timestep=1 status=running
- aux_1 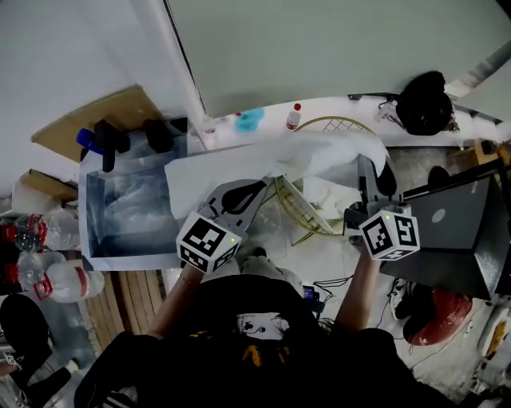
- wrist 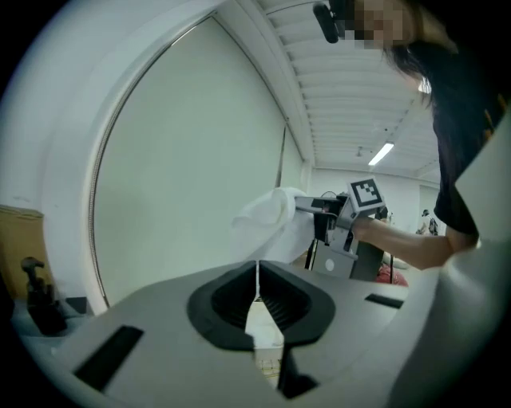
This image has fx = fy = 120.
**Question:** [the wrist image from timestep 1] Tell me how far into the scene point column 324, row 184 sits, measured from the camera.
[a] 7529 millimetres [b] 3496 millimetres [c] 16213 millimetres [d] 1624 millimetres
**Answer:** b

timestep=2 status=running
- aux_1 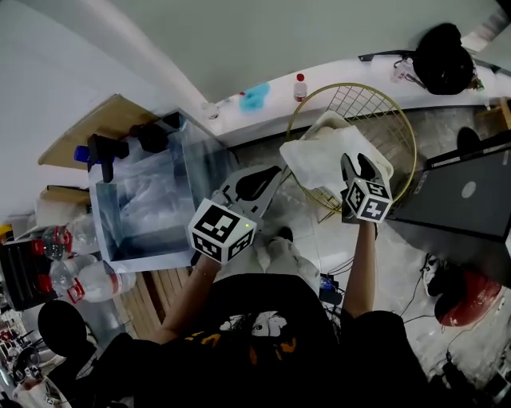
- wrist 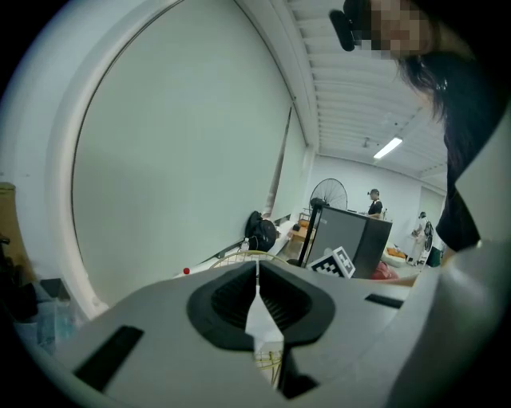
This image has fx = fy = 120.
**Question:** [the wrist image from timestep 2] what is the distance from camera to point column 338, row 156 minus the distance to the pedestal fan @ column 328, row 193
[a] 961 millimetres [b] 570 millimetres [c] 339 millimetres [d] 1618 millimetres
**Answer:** d

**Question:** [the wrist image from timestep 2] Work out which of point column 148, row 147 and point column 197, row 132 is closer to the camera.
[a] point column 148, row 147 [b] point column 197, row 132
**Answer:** a

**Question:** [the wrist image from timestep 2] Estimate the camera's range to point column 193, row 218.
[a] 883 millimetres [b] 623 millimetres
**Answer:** b

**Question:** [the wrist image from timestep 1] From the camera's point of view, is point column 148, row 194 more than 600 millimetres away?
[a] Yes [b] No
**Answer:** b

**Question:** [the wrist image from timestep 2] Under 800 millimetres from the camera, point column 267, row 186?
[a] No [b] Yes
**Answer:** a

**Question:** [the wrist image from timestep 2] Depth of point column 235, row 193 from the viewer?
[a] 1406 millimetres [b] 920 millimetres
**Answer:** b

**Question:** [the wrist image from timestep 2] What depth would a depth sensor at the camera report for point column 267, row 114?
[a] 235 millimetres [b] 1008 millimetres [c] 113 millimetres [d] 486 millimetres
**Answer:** b

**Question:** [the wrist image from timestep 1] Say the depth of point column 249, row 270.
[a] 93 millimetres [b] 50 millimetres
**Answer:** a

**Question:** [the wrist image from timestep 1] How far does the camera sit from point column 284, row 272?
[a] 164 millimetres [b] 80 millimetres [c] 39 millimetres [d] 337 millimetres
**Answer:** b

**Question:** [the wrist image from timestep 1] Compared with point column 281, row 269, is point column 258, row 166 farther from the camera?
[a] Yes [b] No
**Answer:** a

